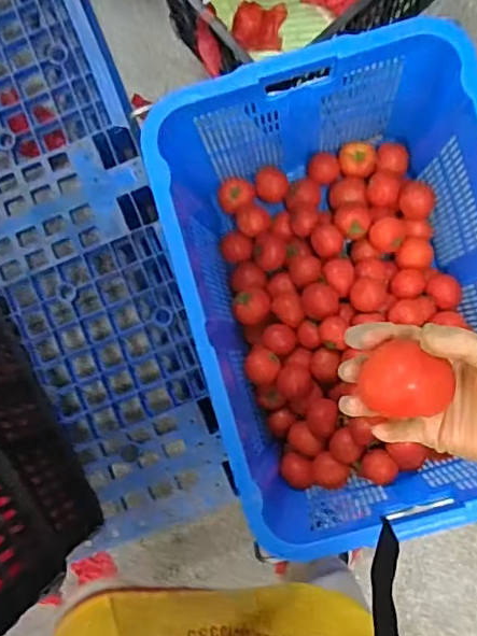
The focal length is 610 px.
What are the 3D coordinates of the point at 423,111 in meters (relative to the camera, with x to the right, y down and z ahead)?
(0.314, -0.343, 1.028)

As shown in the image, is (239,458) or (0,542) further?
(239,458)

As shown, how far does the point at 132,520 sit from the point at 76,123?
0.713 metres

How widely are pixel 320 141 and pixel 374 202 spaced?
0.503ft

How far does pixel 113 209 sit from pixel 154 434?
0.405 m

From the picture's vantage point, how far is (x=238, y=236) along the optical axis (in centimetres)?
117.0

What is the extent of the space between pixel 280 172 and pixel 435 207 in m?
0.292

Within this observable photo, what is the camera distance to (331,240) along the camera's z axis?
43.50 inches

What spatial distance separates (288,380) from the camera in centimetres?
102.0

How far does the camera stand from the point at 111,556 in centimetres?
123.3

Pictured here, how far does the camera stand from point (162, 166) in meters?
0.869

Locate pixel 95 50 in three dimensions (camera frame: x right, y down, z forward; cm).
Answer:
(-25.1, -47.4, 113.6)

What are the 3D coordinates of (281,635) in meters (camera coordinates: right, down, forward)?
(0.049, 0.349, 0.647)

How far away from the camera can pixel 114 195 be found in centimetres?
109.5

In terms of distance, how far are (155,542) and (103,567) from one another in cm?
12.0

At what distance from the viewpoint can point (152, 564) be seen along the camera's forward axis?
3.964 ft

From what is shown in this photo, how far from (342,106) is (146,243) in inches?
16.01

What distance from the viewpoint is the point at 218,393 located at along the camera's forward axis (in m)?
0.843

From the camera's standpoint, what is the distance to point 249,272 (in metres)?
1.162
